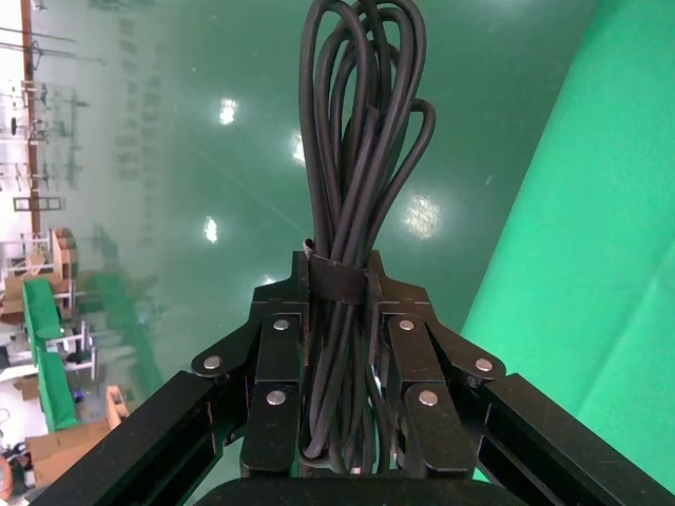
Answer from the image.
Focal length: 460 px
pixel <539, 172> range from camera:
38.3cm
pixel <563, 400> camera distance:
39.0cm
which farther pixel <178, 419> vs pixel <651, 80>:
pixel <651, 80>
point-to-point distance pixel <593, 396>–pixel <539, 172>:
18.4cm
pixel <593, 396> distance to camera:
37.1cm
distance pixel <651, 80> to pixel <178, 419>:
36.6cm
